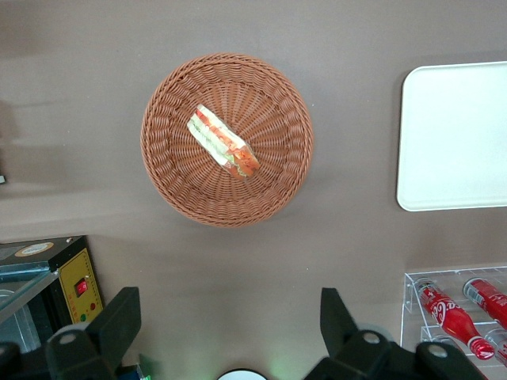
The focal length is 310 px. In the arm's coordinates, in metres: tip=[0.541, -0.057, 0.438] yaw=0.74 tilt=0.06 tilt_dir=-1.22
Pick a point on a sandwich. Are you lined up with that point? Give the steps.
Sandwich: at (223, 142)
Going straight down, the gripper lands at: (252, 173)
Offset right in the image ≈ -0.042 m
Offset up in the image ≈ 0.063 m
Image right, in the arm's axes = (cos(yaw), sin(yaw)) = (cos(0.74), sin(0.74)) = (0.738, 0.674)
Image up, in the arm's axes = (-sin(yaw), cos(yaw)) = (-0.674, 0.738)
Move = offset right × image right + offset up × image up = -0.042 × (0.738, 0.674) + 0.063 × (-0.674, 0.738) = (-0.073, 0.018) m
New position = tip + move = (0.541, -0.057) + (-0.073, 0.018) = (0.468, -0.039) m
Distance to move = √((-0.073)² + 0.018²) = 0.075 m
Lined up (within 0.02 m)? 0.075 ≥ 0.02, so no
